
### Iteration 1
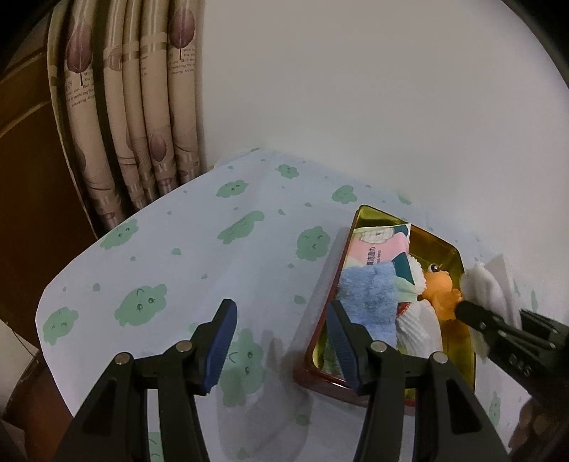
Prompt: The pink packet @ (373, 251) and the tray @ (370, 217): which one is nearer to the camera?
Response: pink packet


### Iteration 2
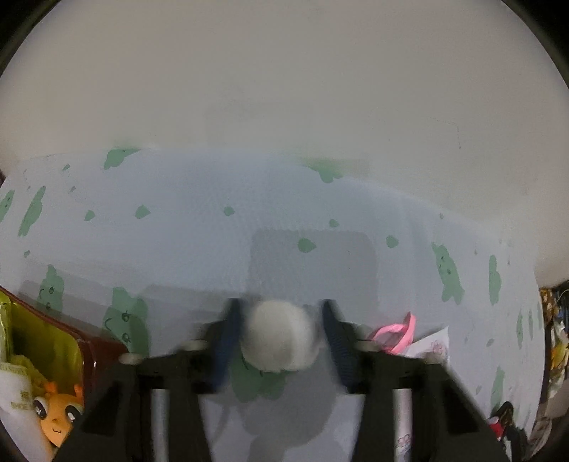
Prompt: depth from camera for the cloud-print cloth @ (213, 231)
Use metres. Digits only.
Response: 0.155

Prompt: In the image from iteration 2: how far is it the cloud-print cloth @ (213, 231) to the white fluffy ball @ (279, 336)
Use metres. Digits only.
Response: 0.090

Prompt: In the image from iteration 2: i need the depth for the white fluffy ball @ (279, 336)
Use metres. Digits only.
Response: 0.105

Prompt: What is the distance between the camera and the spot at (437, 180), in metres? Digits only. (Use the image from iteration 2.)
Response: 0.189

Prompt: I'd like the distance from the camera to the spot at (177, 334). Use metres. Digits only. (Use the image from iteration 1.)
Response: 0.174

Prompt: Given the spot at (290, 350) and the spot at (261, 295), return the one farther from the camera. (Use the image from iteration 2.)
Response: spot at (261, 295)

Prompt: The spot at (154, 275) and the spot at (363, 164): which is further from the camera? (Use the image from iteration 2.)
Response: spot at (363, 164)

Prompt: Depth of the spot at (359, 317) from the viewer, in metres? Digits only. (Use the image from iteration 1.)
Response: 0.169

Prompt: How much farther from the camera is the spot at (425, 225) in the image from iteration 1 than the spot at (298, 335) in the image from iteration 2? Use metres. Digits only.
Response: 0.261

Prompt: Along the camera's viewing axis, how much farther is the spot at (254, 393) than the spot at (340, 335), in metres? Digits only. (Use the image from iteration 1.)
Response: 0.058

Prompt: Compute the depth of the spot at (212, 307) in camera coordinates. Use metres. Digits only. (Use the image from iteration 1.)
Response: 0.203

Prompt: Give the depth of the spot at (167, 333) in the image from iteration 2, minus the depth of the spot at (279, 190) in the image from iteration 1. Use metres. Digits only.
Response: -0.258

